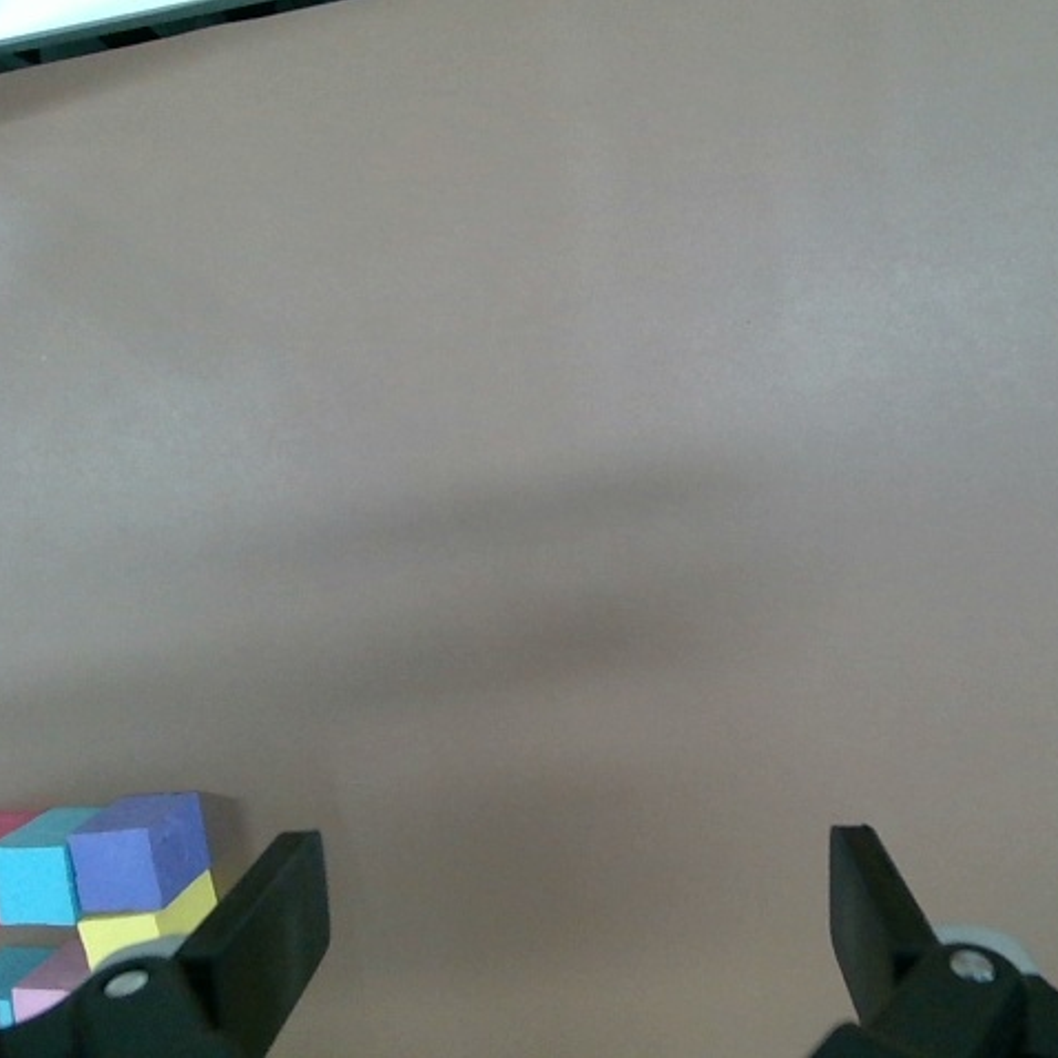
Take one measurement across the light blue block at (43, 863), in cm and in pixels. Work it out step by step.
Actual size: about 7.8 cm
Edge pixels: (43, 815), (43, 924)
Size in pixels = 924 - 815 = 109 px
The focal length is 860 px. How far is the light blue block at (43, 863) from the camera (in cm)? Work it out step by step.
Distance = focal length * actual size / size in pixels = 860 * 7.8 / 109 = 61.5 cm
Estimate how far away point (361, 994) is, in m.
0.649
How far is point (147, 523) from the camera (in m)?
0.611
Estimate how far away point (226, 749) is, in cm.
63.1
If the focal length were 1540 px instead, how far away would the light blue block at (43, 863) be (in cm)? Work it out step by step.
Distance = focal length * actual size / size in pixels = 1540 * 7.8 / 109 = 110.2 cm
